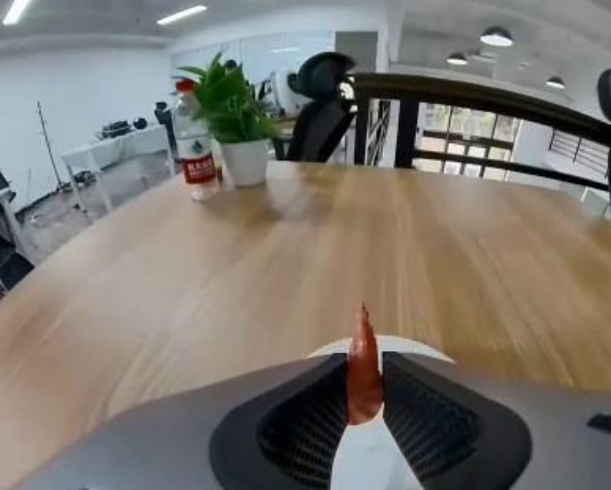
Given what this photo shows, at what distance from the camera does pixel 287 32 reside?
13.757 feet

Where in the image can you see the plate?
(403, 350)

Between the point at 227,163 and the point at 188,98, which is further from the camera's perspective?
the point at 227,163

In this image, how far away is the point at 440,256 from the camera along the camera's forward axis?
27.7 centimetres

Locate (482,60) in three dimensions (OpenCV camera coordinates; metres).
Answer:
(4.538, -5.192, 4.294)

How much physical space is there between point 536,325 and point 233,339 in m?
0.297

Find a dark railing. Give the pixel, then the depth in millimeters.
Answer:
[492,101], 502 millimeters

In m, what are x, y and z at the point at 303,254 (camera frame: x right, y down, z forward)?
(-0.003, 0.012, 0.307)

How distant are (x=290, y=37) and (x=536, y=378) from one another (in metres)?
6.187

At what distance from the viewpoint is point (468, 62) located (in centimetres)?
450.5

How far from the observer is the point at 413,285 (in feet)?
0.782

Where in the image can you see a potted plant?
(232, 118)

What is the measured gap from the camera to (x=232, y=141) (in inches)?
18.23

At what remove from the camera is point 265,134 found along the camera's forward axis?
1.615ft

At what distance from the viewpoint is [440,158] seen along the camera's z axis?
67.8cm

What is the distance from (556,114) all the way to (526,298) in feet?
2.463

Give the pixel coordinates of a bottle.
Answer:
(192,155)

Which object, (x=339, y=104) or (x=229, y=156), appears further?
(x=339, y=104)

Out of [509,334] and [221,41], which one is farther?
[221,41]

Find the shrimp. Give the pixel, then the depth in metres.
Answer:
[362, 371], 0.093 metres

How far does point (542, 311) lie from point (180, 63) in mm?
7426

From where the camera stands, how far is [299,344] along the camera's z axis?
19.8cm
